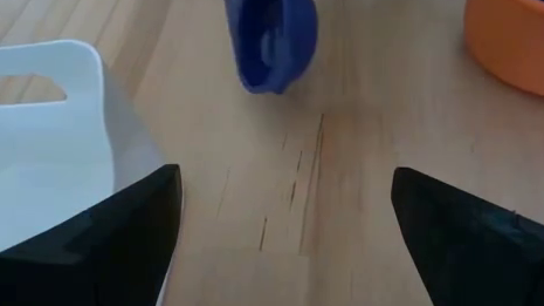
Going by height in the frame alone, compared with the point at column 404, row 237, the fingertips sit higher.
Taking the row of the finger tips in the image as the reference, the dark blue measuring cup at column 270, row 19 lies above it.
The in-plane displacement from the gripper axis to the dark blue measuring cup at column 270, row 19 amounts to 0.7 cm left and 4.1 cm up.
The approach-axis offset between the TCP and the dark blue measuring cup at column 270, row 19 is 7.1 cm.
